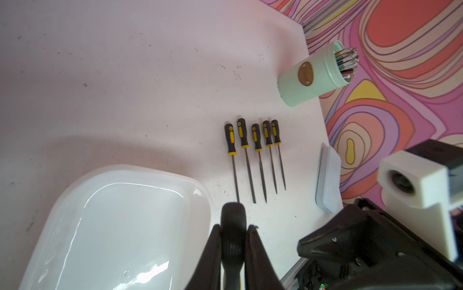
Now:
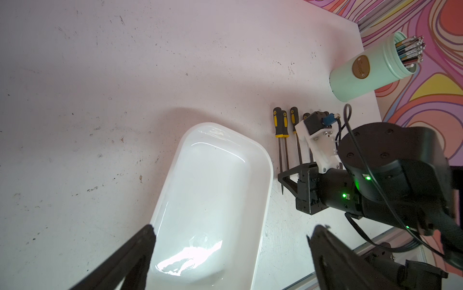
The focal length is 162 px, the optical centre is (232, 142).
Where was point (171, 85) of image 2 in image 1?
[56, 103]
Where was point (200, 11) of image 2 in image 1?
out of view
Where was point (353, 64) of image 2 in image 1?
[298, 71]
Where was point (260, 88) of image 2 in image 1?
[200, 98]
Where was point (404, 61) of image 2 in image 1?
[342, 71]
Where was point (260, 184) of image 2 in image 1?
[200, 224]
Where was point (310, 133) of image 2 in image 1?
moved
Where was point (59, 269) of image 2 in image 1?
out of view
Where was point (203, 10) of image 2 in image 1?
out of view
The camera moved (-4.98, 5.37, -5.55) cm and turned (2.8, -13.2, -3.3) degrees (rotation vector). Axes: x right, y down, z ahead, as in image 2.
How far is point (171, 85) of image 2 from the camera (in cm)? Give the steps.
In image 1: (56, 103)
Lens distortion: small
Without the rotation = (56, 103) rotated by (-2.8, 13.2, 3.3) degrees = (125, 110)
Parallax in x = 125 - 171 = -46 px
Pixels from centre = 125 - 232 = -107 px
Depth = (focal length · move right - pixels from centre · move ahead) / parallax = (162 · (-4.98) - (-107) · (-5.55)) / (-46) = (-806.76 - 593.85) / (-46) = -1400.61 / (-46) = 30.4 cm
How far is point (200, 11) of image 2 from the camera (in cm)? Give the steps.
In image 1: out of view, so can't triangulate
Estimated depth ≈ 35.4 cm
